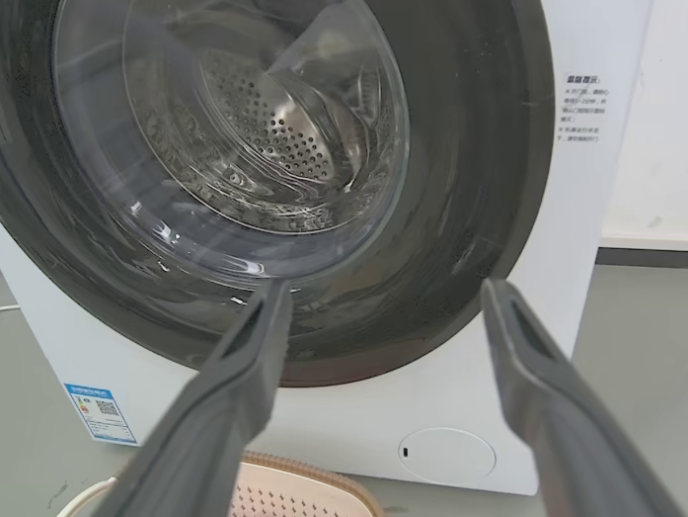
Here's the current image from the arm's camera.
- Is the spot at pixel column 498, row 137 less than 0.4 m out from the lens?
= Yep
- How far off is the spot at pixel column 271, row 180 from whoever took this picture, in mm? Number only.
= 479
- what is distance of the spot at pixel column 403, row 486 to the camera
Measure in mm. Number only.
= 638
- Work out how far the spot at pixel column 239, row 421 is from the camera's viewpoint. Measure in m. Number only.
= 0.089
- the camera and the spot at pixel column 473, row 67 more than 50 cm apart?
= Nope
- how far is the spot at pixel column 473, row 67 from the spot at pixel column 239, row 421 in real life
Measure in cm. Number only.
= 27.9
